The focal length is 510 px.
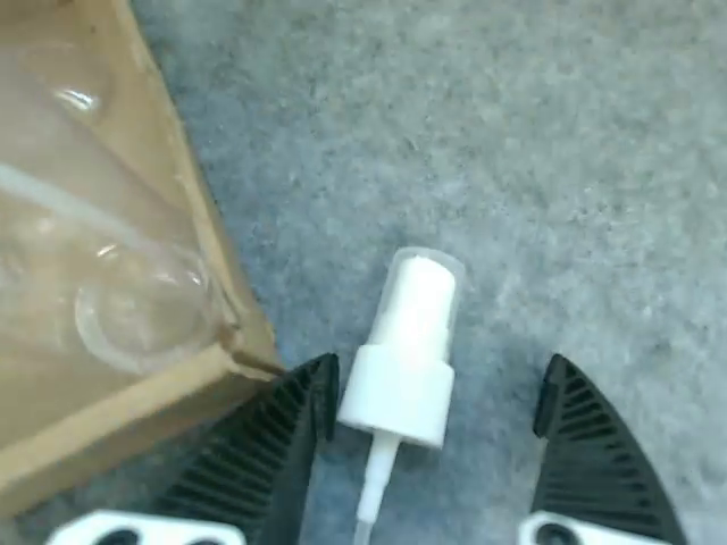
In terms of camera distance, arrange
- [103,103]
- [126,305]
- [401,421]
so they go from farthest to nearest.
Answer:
[103,103] > [126,305] > [401,421]

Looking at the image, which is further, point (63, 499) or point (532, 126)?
point (532, 126)

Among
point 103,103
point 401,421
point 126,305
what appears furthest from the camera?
point 103,103

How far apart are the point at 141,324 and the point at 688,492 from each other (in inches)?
5.16

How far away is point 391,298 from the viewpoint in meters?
0.120

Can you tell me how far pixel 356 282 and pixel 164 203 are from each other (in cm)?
5.7

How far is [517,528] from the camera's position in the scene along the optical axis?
11.0 centimetres

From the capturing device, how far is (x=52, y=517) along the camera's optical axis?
0.382 feet

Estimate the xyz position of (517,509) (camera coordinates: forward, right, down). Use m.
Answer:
(0.111, 0.030, 0.051)

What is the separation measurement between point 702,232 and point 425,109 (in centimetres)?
7.8

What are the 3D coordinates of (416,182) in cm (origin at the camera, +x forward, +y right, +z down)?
(13.7, 1.0, -2.4)

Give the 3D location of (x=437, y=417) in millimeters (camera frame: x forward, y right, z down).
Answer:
(104, 12, 29)

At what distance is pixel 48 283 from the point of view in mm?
134

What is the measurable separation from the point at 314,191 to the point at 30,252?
77mm

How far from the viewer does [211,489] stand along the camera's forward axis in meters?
0.082

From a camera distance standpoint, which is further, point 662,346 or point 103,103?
point 103,103

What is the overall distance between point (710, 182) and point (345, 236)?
0.094 metres

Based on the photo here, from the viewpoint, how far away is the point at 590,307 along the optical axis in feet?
0.405

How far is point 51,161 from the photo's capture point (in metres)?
0.143

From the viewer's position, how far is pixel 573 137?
0.138 metres

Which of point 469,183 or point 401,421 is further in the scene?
point 469,183

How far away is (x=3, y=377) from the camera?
127mm

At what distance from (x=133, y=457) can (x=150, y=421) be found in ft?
0.108
